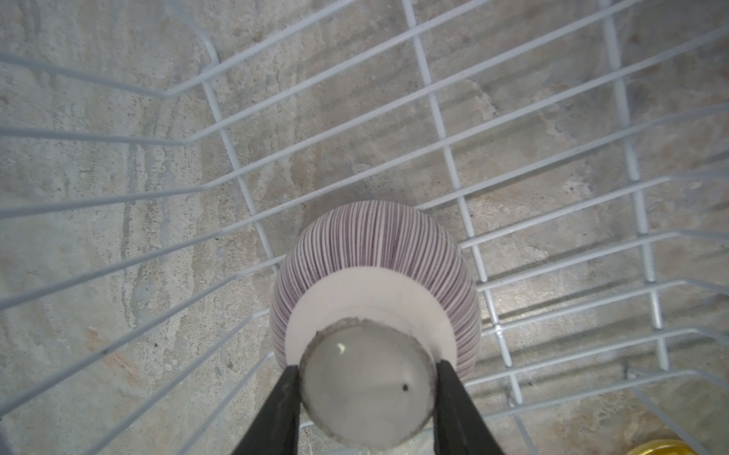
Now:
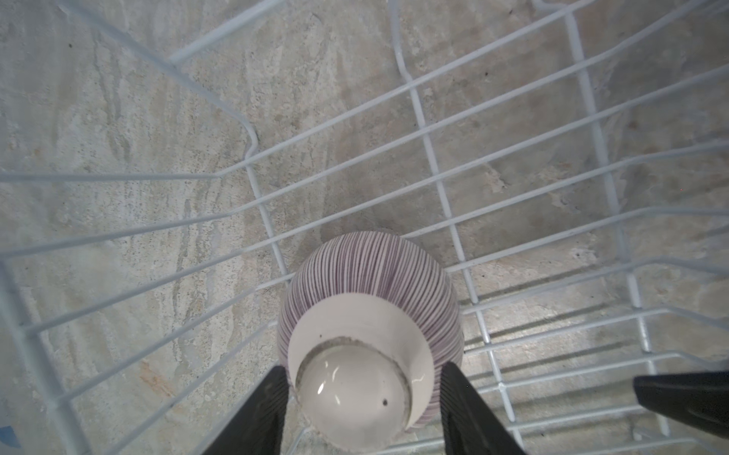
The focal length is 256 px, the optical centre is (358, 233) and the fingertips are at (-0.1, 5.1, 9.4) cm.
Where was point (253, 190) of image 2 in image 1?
[214, 116]
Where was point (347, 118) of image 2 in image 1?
[318, 24]
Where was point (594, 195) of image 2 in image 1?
[591, 121]
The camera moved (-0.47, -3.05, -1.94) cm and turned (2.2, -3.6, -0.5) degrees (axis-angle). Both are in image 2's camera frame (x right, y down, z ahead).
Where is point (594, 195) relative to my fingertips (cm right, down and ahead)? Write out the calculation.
Same point in image 1: (591, 121)
Lens distortion: small
Without the rotation = (591, 121) rotated by (-2.2, 3.6, 0.5) degrees = (619, 128)
Parallax in y = 128 - 195 = -67 px
Pixels from centre = 128 - 233 = -105 px
Depth = (focal length * move down - pixels from centre * move ahead) / parallax = (256 * (-3.05) - (-105) * (-1.94)) / (-67) = (-780.8 - 203.7) / (-67) = -984.5 / (-67) = 14.7 cm
Right of the camera = (x - centre x) * depth / focal length = (594 - 358) * 14.7 / 256 = 13.6 cm
Down from the camera = (y - centre y) * depth / focal length = (195 - 233) * 14.7 / 256 = -2.2 cm
Offset = (right, down, depth) - fingertips = (13.6, -2.2, 14.7) - (-0.1, 5.1, 9.4) = (13.7, -7.3, 5.3) cm
Would the fingertips close on that exact spot? no
